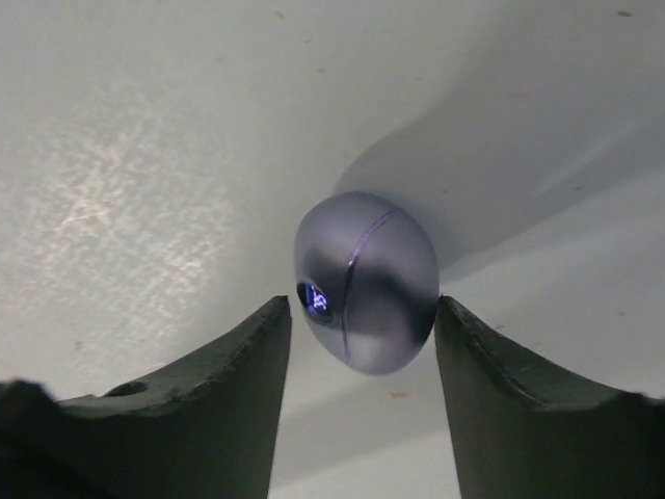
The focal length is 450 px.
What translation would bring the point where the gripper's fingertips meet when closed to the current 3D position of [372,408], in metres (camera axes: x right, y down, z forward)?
(0.011, 0.067, 0.088)

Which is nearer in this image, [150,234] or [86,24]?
[86,24]

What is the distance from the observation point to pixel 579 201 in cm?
13.1

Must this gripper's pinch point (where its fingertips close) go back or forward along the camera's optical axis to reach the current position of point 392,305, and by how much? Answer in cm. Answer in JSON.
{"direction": "back", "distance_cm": 1.9}

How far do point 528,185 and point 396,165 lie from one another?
0.04 meters

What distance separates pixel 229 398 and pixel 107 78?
0.10 m

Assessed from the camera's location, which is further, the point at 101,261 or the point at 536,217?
the point at 101,261

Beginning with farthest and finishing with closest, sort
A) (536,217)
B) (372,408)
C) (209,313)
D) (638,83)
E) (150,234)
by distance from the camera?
(372,408)
(209,313)
(150,234)
(536,217)
(638,83)

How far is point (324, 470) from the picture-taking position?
0.31 metres

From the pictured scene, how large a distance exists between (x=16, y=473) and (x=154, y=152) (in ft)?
0.40

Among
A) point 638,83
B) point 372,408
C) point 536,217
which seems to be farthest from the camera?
point 372,408

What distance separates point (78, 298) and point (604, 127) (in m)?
0.21

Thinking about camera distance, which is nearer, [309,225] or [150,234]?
[309,225]

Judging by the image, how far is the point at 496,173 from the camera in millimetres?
129

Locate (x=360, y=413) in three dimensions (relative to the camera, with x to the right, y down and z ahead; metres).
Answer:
(0.015, 0.090, 0.243)

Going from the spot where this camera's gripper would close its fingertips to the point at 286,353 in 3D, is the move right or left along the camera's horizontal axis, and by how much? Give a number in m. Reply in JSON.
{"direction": "left", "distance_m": 0.024}

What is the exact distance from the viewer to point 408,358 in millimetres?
144

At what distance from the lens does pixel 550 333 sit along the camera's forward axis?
0.571 ft

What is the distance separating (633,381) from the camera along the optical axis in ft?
0.61

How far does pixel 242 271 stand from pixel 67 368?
0.489 ft

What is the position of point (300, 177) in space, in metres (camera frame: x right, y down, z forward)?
(-0.010, -0.023, 0.142)

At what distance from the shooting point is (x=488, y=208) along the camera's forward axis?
0.14 metres

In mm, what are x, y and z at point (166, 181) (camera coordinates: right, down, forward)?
(-55, -23, 152)

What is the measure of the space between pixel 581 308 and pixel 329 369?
11.5cm

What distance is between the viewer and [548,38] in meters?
0.10

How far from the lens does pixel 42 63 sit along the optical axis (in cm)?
13.0

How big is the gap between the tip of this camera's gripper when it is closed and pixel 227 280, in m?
0.06
